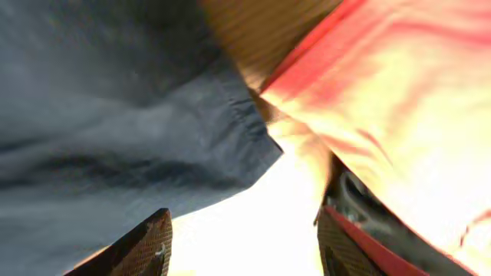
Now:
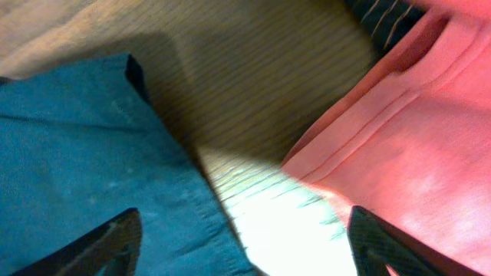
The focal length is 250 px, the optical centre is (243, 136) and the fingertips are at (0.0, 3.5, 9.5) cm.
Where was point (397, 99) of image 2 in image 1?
[366, 29]
